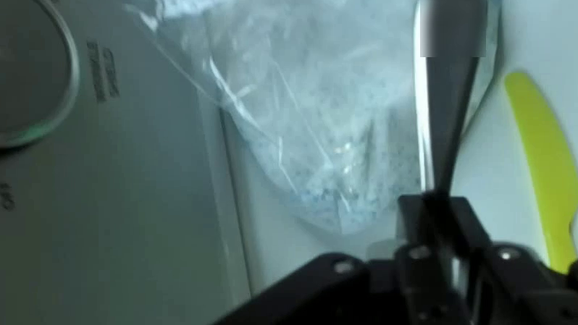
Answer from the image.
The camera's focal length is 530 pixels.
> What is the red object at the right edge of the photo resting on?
The object at the right edge is yellow-green rather than red, and it's on a pale surface.
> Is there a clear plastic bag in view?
Yes, there is a clear, crinkled plastic bag in view.
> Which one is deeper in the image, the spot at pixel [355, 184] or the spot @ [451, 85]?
the spot at pixel [355, 184]
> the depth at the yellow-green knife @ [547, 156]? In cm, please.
25.9cm
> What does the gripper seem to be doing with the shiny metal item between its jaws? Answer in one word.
Holding
